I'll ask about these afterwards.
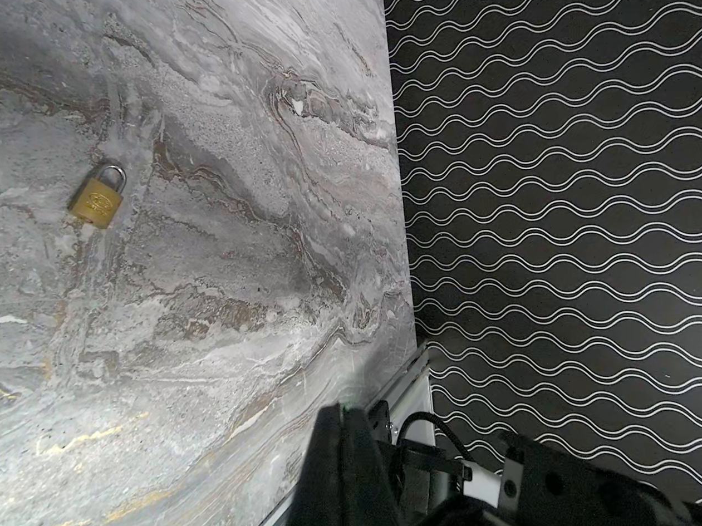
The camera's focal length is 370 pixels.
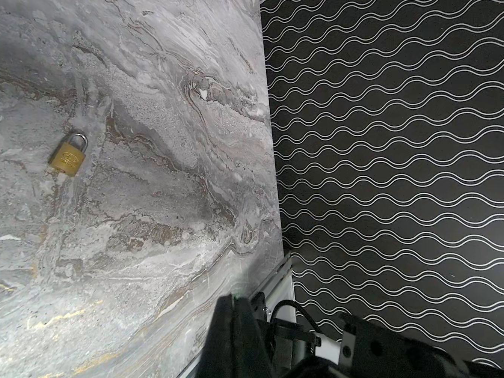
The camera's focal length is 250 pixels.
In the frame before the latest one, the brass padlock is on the left.
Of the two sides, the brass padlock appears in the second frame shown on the left.
